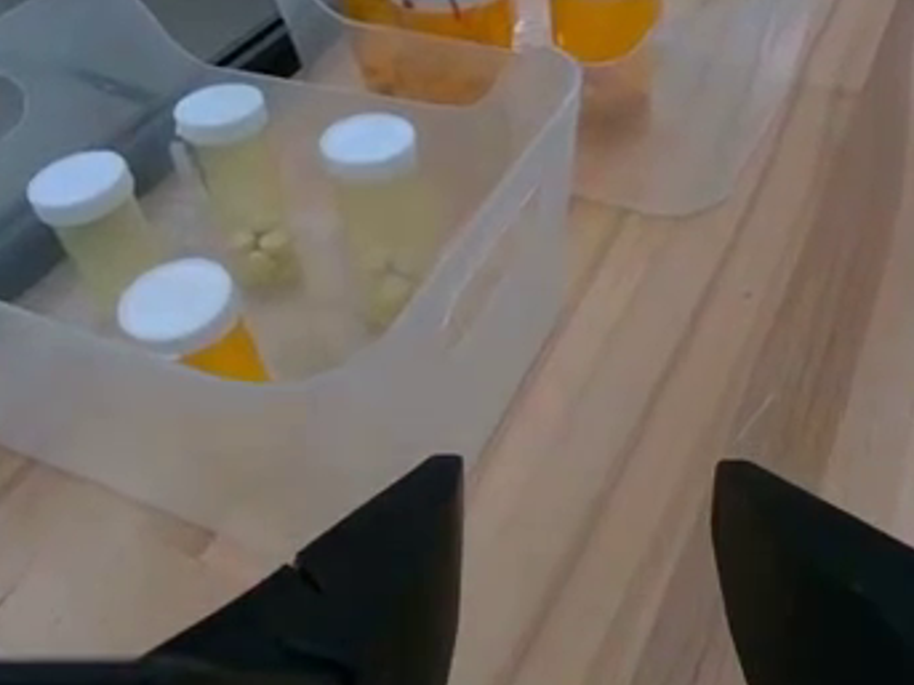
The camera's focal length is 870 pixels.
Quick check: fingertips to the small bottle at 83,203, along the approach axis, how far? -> Approximately 13.0 centimeters
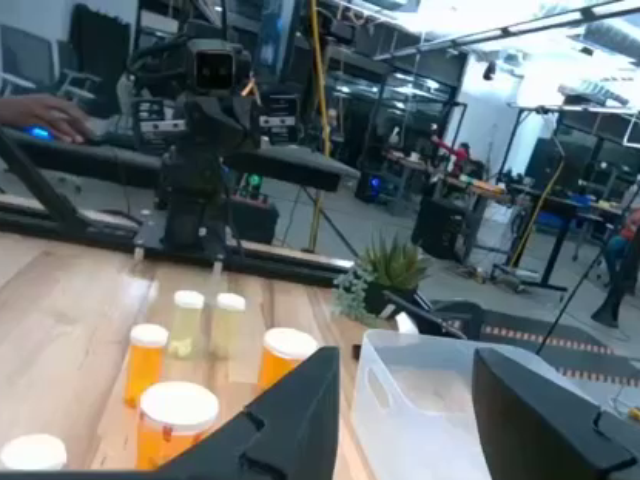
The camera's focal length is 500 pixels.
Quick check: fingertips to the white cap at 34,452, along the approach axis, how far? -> Approximately 9.8 centimeters
